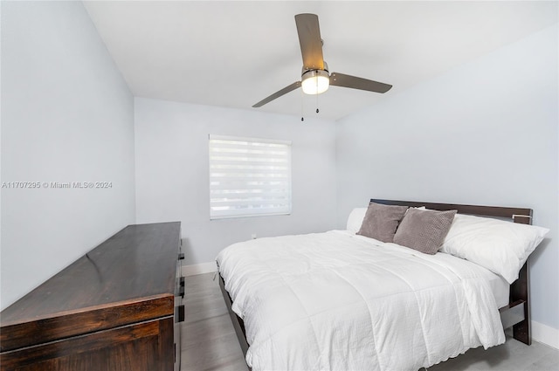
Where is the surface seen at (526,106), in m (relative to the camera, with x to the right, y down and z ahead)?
(2.10, -0.67, 1.92)

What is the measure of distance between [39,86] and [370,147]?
3548mm

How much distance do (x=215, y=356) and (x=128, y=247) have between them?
1049 mm

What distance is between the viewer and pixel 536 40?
6.09 feet

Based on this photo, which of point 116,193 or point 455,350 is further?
point 116,193

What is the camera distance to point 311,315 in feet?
3.74

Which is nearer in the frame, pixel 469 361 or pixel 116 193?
pixel 469 361

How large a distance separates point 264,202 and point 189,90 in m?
1.99

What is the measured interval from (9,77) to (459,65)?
133 inches

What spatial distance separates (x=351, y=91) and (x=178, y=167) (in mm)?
2618

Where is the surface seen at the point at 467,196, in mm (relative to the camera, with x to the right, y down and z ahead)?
(1935, 117, 2322)

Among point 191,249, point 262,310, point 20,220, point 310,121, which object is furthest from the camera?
point 310,121

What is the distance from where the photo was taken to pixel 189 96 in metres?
3.07

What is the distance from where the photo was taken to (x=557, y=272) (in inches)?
69.9

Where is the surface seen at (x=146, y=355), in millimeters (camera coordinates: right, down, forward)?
(-472, 604, 801)

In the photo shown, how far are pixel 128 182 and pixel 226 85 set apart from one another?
1662 millimetres

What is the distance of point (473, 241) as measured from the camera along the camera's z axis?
1803mm

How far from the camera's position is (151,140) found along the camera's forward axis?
3.14 m

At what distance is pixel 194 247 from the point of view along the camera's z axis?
10.9ft

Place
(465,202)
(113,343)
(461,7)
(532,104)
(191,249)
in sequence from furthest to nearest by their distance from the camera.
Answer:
1. (191,249)
2. (465,202)
3. (532,104)
4. (461,7)
5. (113,343)

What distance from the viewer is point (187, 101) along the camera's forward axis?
3262mm

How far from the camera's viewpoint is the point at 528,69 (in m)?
1.90

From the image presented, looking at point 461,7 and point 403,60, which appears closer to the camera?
point 461,7
